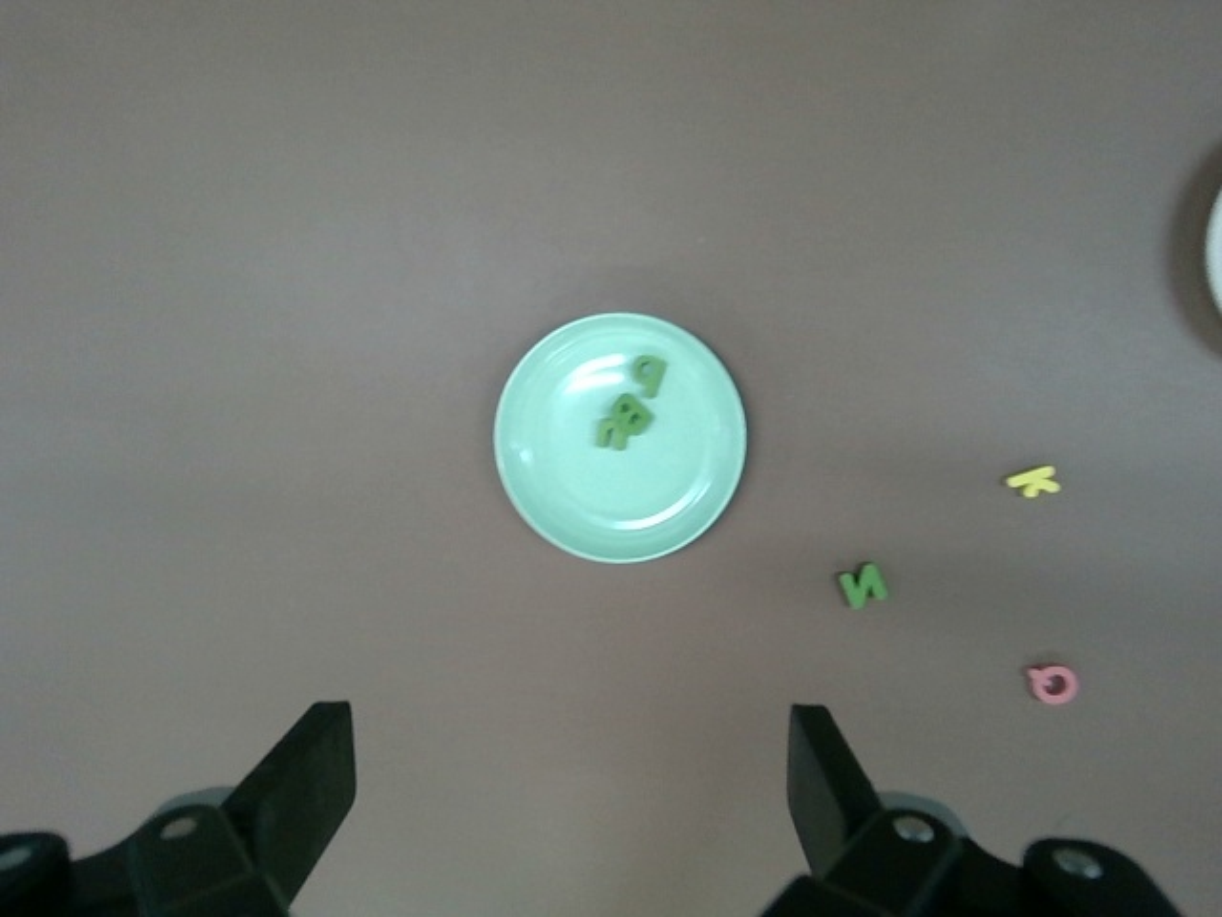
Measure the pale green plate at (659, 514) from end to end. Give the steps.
Real span ≈ 20.3 cm
Opposite edges: (493, 438), (747, 438)
Span in pixels = 747 - 493 = 254 px
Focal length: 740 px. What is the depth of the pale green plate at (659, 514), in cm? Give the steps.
Distance = focal length * real span / span in pixels = 740 * 20.3 / 254 = 59.1 cm
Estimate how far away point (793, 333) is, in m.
0.591
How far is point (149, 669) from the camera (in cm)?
69.0
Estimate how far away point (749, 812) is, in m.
0.648
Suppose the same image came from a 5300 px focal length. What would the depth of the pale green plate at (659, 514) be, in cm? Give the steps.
Distance = focal length * real span / span in pixels = 5300 * 20.3 / 254 = 423.6 cm
